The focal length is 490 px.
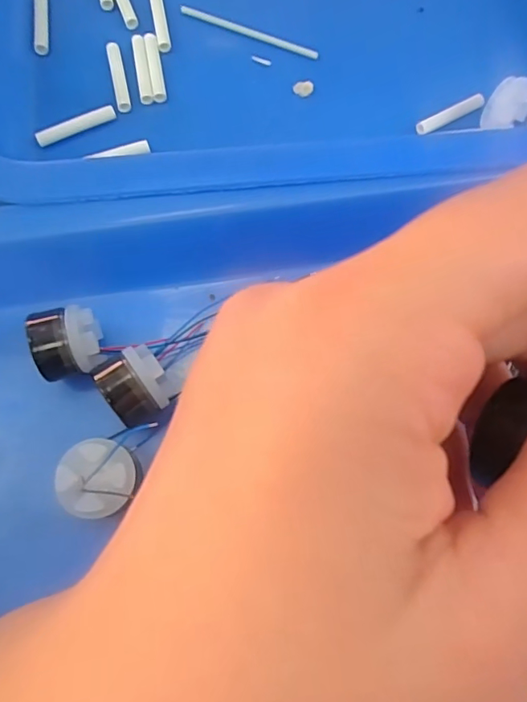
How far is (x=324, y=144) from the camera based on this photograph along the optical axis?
0.192 meters

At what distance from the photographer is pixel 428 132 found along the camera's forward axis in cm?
19.3

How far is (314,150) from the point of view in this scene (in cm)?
19.1

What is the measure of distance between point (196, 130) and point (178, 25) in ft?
0.171

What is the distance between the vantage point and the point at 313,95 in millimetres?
199

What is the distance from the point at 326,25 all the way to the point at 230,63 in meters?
0.046

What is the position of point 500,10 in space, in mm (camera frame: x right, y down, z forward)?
(101, -146, 212)

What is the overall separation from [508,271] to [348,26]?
0.632ft

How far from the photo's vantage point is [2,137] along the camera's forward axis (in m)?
0.161

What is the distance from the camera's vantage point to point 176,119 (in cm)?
19.1

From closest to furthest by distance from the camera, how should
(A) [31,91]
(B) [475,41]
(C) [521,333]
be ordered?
(C) [521,333], (A) [31,91], (B) [475,41]

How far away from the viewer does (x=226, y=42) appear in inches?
8.00

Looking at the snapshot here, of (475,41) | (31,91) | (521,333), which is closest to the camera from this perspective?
(521,333)

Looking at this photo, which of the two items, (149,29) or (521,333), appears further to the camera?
(149,29)

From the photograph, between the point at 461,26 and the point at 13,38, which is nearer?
the point at 13,38

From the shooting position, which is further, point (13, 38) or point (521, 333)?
point (13, 38)

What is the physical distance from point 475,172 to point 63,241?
148 millimetres

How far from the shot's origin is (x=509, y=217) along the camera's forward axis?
6.4cm

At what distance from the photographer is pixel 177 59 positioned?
19.9 centimetres

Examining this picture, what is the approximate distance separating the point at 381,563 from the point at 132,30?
222 millimetres

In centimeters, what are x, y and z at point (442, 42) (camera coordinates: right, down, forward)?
(7.6, -13.1, 21.0)

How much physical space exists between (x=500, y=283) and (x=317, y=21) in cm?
19.5

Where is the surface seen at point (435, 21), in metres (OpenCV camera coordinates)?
(0.074, -0.142, 0.213)
